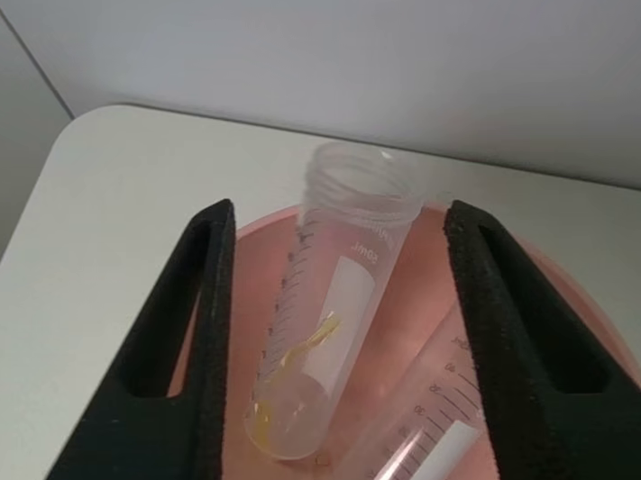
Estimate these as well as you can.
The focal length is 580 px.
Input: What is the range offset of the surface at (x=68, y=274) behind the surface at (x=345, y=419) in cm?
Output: 3.6 centimeters
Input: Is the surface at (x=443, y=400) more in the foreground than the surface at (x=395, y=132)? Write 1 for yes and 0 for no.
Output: 1
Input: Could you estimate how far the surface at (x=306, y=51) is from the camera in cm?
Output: 22.8 centimeters
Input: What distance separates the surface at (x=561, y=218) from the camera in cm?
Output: 26.0 centimeters
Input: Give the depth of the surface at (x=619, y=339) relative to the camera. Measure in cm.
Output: 16.5 centimeters
